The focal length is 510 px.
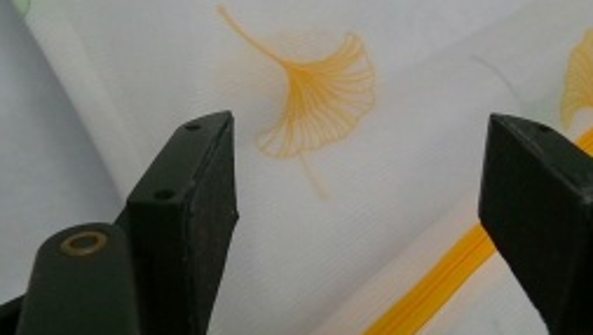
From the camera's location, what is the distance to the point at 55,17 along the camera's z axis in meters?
0.15

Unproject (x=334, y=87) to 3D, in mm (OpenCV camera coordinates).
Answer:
(13, -28, 178)

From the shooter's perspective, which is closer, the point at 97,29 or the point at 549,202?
the point at 549,202

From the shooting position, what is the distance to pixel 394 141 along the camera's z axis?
181mm

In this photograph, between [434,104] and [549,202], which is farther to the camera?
[434,104]

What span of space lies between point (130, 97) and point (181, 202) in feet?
0.29

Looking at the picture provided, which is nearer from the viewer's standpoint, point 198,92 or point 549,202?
point 549,202

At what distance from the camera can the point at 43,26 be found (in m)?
0.15

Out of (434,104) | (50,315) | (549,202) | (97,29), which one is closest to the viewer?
(50,315)

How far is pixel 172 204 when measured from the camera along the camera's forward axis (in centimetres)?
7.5

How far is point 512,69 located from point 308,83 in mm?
93

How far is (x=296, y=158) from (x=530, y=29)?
0.13 m

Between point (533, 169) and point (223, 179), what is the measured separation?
0.183 feet

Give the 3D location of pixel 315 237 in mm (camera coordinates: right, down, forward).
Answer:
(6, 22, 163)

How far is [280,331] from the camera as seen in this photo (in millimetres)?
152

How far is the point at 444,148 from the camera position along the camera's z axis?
0.613ft

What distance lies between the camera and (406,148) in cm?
18.2

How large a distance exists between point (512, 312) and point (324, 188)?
0.266 feet

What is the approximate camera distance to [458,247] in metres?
0.18

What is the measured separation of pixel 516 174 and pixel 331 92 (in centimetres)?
9.5

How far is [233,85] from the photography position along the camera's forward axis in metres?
0.17

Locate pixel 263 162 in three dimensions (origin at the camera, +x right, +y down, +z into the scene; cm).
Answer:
(-1.0, -0.2, 16.3)

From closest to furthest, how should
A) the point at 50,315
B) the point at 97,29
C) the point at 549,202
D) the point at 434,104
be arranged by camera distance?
the point at 50,315 → the point at 549,202 → the point at 97,29 → the point at 434,104
